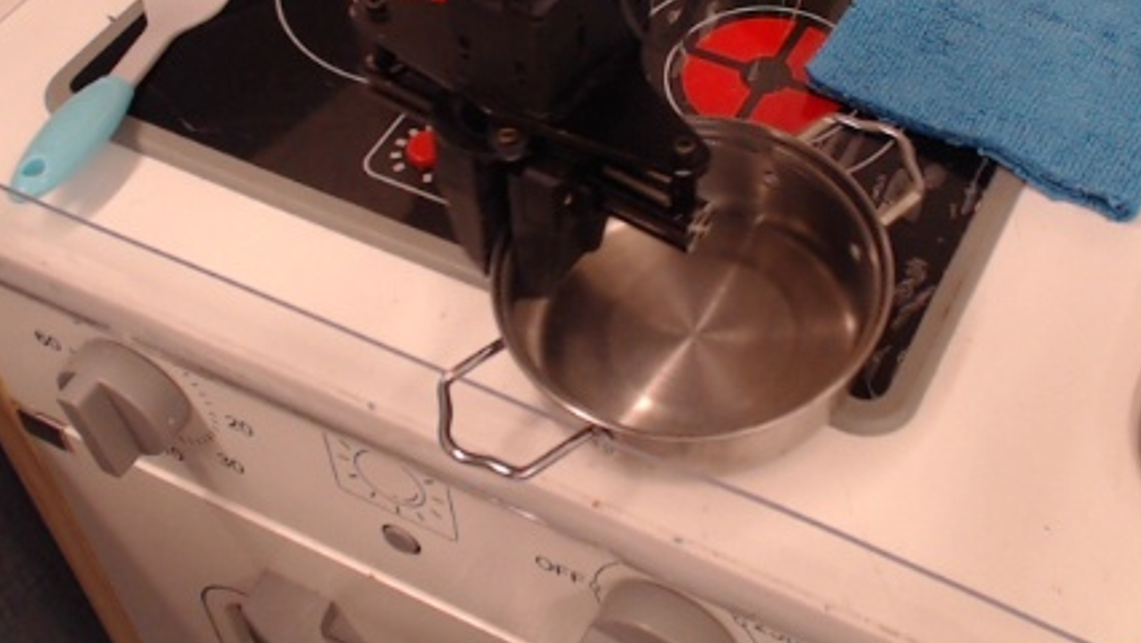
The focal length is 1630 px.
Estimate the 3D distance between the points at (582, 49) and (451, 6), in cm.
3.2
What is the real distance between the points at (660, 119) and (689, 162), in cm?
1.6
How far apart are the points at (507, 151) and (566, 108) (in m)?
0.030
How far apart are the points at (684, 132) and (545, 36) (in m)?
0.042
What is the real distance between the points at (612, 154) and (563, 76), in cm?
2.2
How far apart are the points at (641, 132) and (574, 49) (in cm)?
2.5
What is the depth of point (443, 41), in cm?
40.2
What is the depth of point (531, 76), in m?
0.374
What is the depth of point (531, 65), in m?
0.372
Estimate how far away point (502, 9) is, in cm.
36.5
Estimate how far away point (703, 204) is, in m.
0.393
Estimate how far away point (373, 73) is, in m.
0.423
